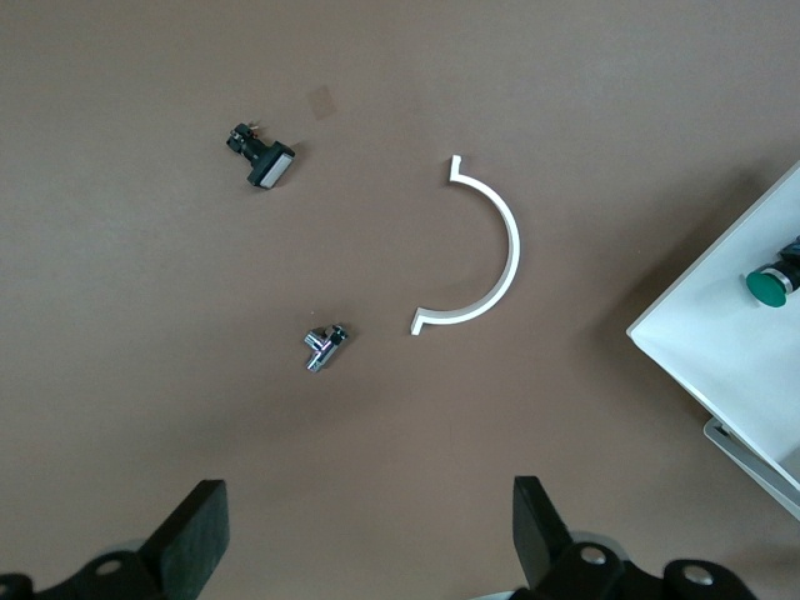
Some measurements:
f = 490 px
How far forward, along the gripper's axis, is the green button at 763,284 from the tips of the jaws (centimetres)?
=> 27.7 centimetres
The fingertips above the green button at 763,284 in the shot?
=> no
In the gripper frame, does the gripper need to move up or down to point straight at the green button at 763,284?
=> up
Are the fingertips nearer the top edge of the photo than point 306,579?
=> yes
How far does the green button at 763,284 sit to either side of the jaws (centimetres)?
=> right by 33.5 centimetres
